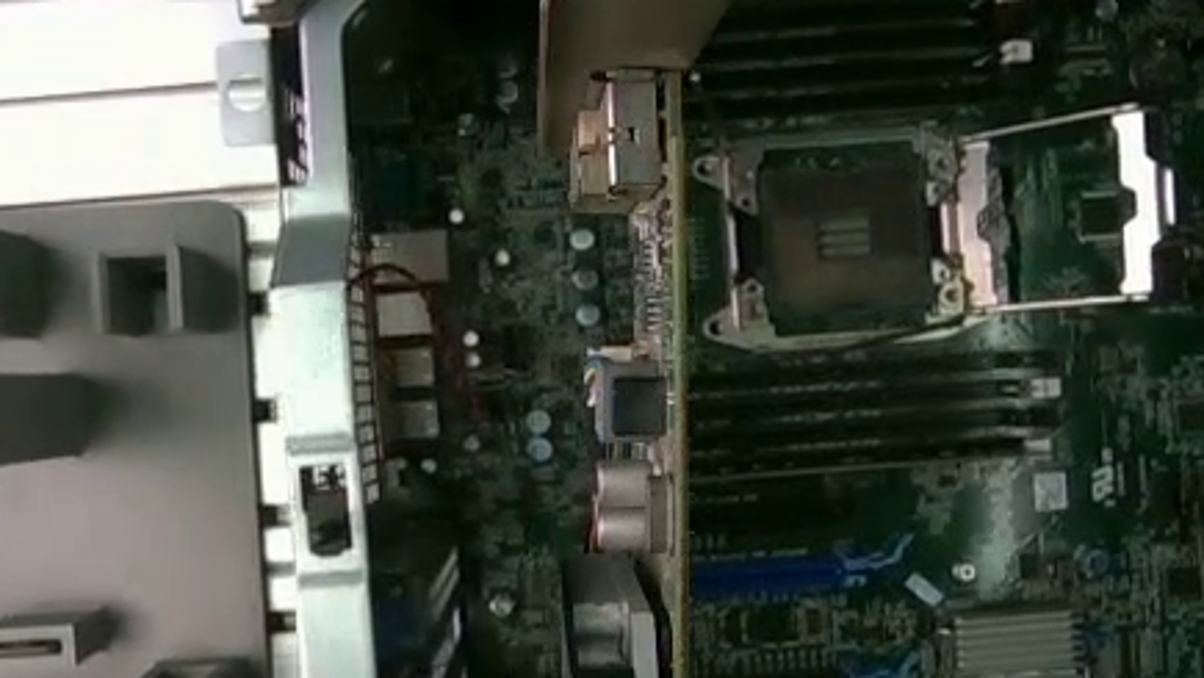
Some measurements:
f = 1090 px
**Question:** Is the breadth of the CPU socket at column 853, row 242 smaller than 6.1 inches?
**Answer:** yes

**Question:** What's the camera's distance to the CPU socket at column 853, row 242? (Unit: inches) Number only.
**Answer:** 15.1

